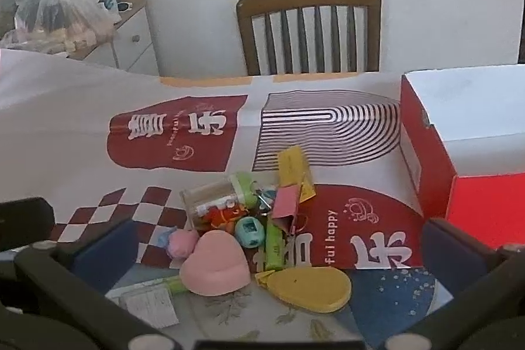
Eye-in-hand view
<question>Width of the pink heart near (217,265) please. Answer in centimetres.</question>
<answer>7cm wide.</answer>
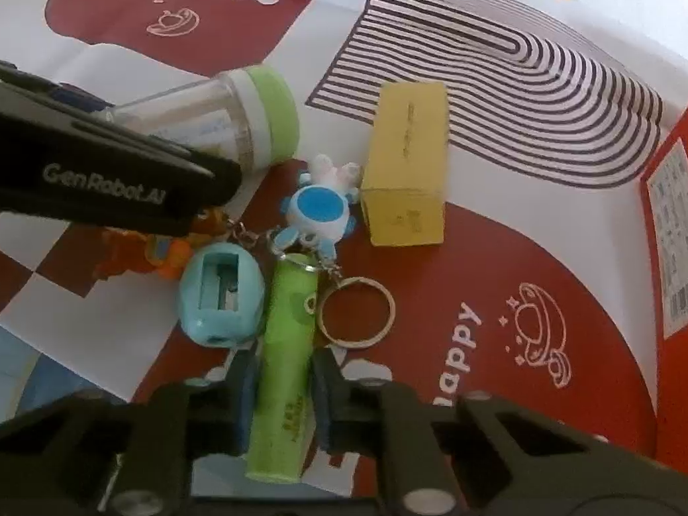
<question>Width of the box near (404,181) please. Answer in centimetres.</question>
<answer>3cm wide.</answer>
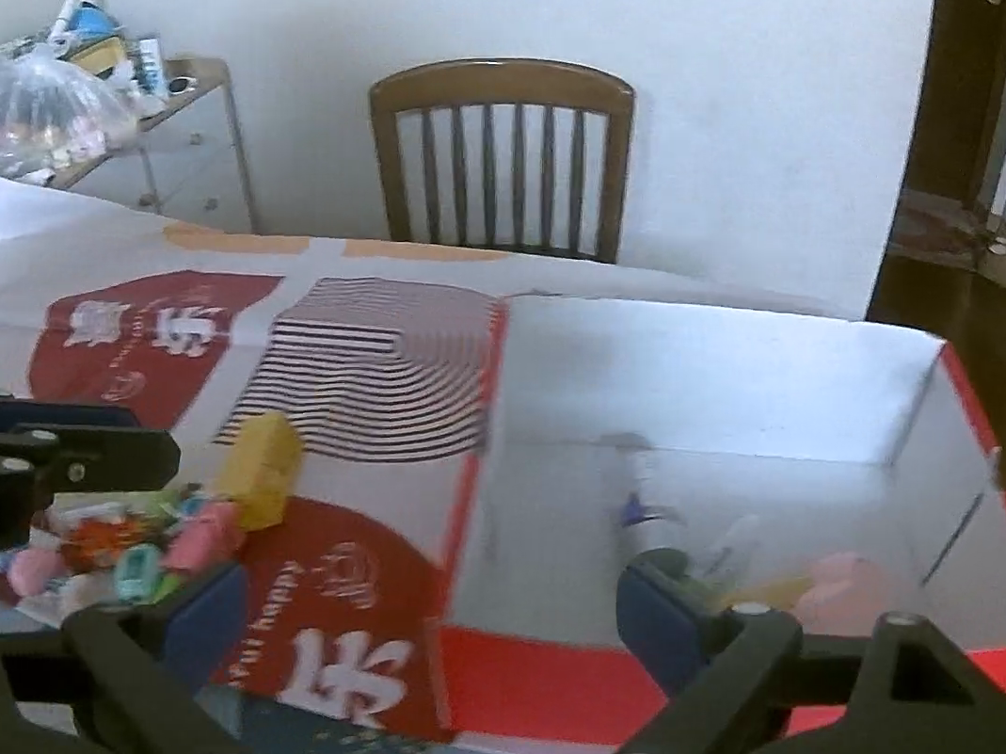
<question>Width of the yellow box near (263,461) please. Answer in centimetres.</question>
<answer>5cm wide.</answer>
